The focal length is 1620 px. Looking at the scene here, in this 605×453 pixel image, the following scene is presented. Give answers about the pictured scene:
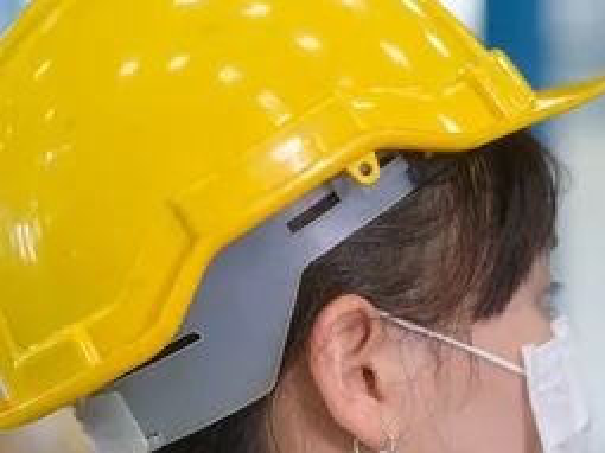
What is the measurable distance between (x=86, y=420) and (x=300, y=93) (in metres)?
0.28

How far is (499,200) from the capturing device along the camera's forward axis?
1.16 meters

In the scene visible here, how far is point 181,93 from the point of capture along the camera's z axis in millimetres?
1051

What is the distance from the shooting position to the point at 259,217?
1.03m

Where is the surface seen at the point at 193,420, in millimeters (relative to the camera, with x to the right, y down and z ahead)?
(-73, 129, 1070)

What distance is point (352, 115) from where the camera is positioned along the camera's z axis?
3.53ft

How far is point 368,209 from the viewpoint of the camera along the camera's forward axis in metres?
1.08

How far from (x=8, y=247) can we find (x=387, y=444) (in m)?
0.29

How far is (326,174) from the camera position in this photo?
3.44 ft

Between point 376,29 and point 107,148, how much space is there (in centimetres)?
21

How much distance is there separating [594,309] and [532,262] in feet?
28.0

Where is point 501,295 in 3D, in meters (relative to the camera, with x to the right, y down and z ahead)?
(0.14, 0.05, 1.16)

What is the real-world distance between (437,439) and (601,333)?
338 inches

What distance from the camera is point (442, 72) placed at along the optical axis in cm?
115

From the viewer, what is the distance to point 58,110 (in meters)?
1.07

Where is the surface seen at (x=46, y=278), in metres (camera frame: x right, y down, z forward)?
(-0.17, 0.03, 1.07)

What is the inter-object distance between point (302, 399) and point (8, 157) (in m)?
0.26

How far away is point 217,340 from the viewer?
1054 mm
